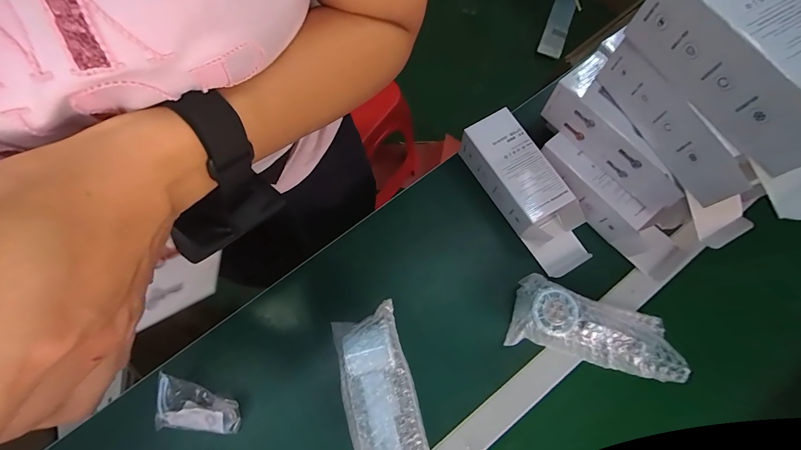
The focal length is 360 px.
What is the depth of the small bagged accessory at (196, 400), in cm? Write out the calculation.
Endpoints: (156, 405), (239, 405)
Real size ≈ 10.2 cm
Size in pixels = 239 − 156 = 83 px
Distance = focal length × real size ÷ size in pixels = 360 × 10.2 ÷ 83 = 44.2 cm
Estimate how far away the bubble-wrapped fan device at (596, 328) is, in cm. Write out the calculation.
Endpoints: (509, 322), (688, 364)
Real size ≈ 22.9 cm
Size in pixels = √((688 − 509)² + (364 − 322)²) = 184 px
Distance = focal length × real size ÷ size in pixels = 360 × 22.9 ÷ 184 = 44.8 cm
